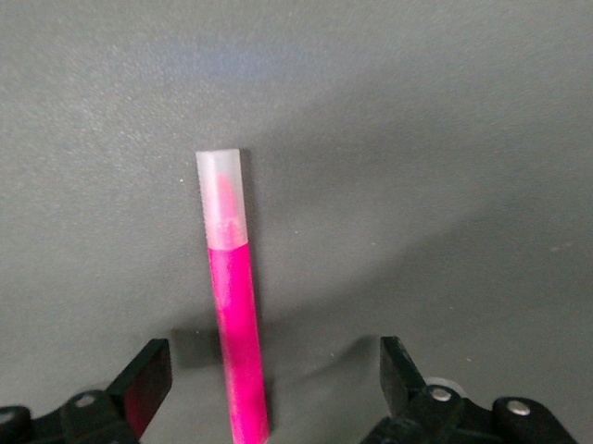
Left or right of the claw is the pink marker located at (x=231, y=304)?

left

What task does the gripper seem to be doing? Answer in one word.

Grasping

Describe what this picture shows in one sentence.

A bright pink marker with a translucent cap lies on a plain grey surface, with the black fingers of an open gripper at the bottom of the view.

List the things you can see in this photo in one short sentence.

A pink marker with a clear cap, two black gripper fingers and a grey surface.

